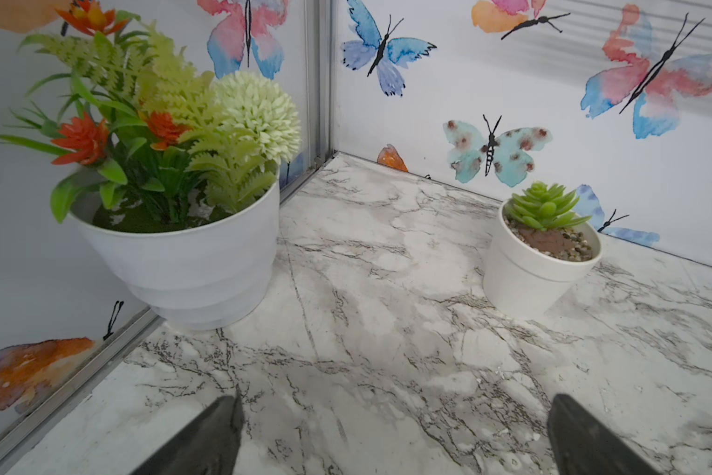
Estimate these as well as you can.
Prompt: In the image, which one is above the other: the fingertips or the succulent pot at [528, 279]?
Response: the succulent pot at [528, 279]

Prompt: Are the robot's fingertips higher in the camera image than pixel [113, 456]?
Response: yes

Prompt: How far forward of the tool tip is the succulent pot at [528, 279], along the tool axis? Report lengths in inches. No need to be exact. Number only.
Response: 6

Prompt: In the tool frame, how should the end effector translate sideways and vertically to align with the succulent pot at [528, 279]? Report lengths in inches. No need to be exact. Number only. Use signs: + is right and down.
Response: 5, 3

